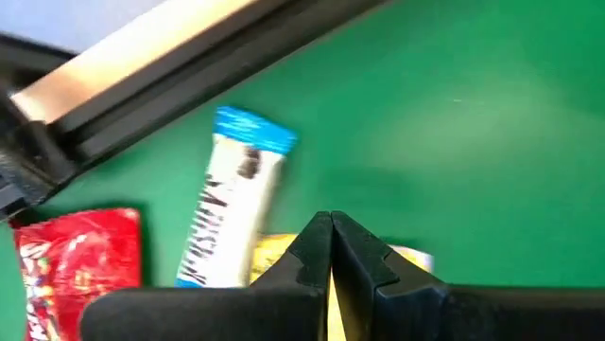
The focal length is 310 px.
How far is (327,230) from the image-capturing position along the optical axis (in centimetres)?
8.7

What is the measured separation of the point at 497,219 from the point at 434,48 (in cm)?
8.1

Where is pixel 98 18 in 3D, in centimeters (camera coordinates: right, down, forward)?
(-9.2, -6.9, 13.6)

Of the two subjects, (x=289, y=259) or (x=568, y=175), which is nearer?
(x=289, y=259)

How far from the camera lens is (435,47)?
128 millimetres

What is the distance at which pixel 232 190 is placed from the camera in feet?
0.445

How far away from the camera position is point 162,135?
0.140 meters

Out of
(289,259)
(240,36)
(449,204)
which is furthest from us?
(449,204)

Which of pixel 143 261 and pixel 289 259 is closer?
pixel 289 259

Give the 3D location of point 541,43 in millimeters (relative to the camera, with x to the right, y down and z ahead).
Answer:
(98, -54, 126)

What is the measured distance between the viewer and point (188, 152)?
0.462 ft

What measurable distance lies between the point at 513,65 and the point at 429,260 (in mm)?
93

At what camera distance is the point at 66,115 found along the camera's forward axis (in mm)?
124

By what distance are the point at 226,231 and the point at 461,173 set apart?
10.8cm

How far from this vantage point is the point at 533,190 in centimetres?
13.6

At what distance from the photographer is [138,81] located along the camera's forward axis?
12.2cm

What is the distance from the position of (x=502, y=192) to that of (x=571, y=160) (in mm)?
32

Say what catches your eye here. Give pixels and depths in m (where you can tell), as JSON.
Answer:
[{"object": "blue-and-white packet", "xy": [232, 205], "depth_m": 0.136}, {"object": "yellow packet", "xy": [409, 255]}]
